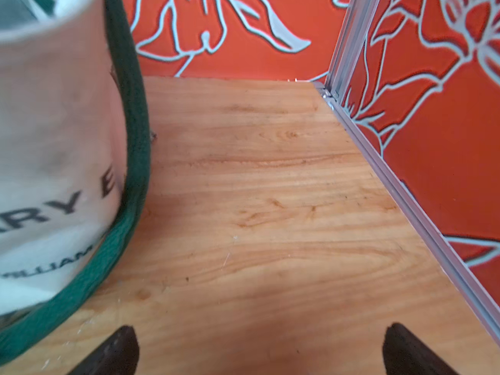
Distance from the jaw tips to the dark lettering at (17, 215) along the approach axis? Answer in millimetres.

22 millimetres from the fingertips.

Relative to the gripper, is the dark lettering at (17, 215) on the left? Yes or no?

Yes

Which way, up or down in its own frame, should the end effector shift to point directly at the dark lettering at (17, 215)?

Shift up.

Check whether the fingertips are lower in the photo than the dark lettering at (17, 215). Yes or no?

Yes.

